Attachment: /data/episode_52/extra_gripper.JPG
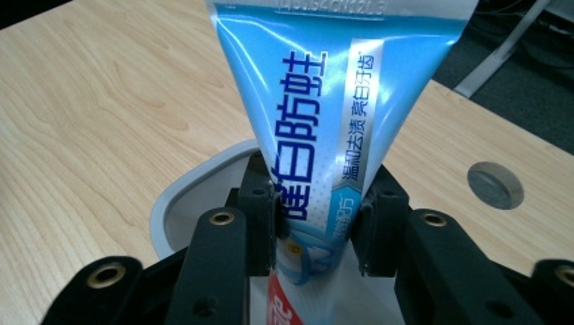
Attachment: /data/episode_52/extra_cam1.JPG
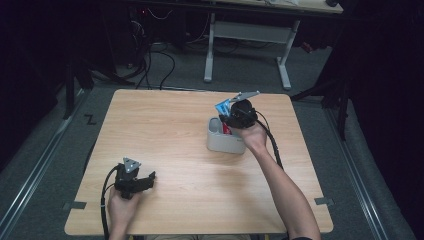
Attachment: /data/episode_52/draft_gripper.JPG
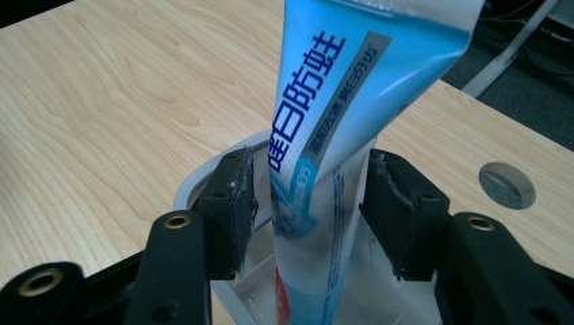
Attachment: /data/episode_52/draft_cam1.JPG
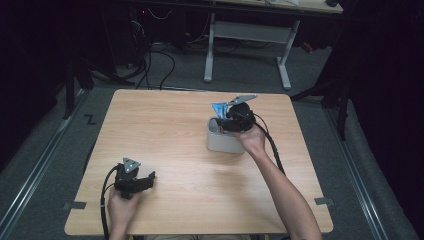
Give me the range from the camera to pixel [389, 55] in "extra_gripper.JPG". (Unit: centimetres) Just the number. 7.7
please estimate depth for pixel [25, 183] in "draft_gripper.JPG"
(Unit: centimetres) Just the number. 25.4
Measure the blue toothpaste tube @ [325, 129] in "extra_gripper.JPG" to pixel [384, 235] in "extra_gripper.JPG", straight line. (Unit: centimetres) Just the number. 3.2
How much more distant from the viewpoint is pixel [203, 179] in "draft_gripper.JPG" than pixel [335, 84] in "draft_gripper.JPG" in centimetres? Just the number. 5.2
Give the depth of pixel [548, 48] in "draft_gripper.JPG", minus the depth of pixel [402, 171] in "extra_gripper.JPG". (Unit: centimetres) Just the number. 116.4
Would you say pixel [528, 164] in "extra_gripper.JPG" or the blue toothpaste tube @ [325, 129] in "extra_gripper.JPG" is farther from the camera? pixel [528, 164] in "extra_gripper.JPG"
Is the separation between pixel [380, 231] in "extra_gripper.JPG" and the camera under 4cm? No.
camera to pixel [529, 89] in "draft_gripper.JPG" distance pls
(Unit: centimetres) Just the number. 127.7
